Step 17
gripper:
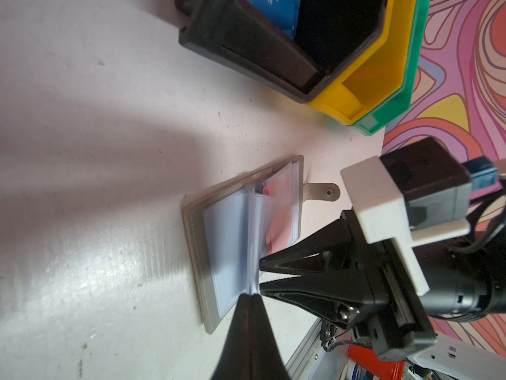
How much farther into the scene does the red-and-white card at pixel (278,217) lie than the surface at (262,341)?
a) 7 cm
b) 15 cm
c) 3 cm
b
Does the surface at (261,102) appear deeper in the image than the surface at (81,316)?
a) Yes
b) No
a
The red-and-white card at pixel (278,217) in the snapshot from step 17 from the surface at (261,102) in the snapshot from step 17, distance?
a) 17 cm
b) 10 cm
b
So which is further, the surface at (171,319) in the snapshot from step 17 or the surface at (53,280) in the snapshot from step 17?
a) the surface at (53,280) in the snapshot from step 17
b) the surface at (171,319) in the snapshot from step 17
b
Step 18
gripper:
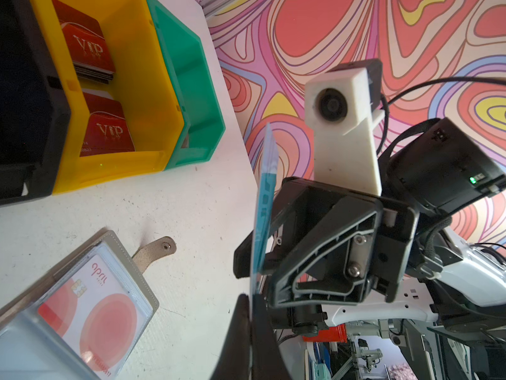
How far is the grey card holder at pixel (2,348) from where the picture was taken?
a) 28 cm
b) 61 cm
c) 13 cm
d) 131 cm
c
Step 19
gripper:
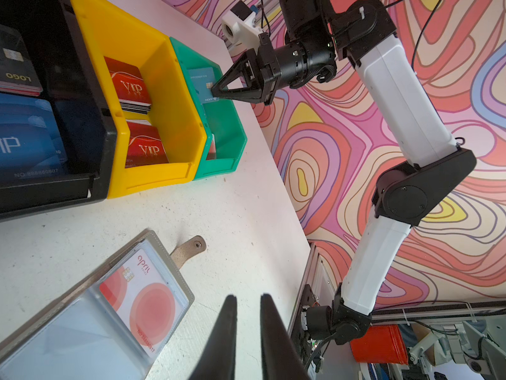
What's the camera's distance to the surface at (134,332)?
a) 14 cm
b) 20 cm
b
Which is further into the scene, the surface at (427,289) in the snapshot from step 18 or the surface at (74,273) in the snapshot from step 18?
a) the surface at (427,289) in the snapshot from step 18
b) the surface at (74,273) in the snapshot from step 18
a
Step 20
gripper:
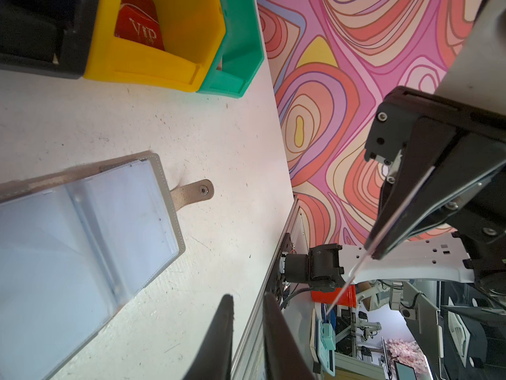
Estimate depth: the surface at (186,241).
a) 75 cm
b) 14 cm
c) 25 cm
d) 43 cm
c
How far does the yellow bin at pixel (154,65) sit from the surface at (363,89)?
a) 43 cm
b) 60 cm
b
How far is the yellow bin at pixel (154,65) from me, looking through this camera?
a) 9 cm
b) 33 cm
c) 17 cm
c
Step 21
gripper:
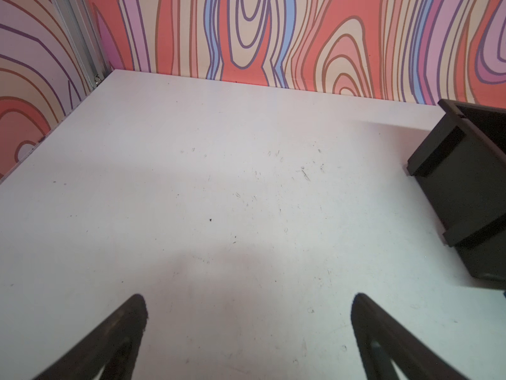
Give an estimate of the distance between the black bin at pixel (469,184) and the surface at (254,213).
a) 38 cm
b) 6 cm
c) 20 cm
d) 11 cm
c
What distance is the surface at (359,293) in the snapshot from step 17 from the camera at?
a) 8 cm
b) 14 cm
b
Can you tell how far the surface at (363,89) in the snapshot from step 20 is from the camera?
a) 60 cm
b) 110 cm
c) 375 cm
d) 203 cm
a
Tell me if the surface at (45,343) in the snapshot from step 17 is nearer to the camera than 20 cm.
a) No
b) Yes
b
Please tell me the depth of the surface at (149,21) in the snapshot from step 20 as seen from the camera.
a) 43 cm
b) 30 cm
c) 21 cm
c
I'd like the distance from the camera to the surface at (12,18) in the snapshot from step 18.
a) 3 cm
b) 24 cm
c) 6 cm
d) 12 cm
d
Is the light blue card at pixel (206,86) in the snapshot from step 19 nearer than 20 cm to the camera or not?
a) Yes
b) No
b
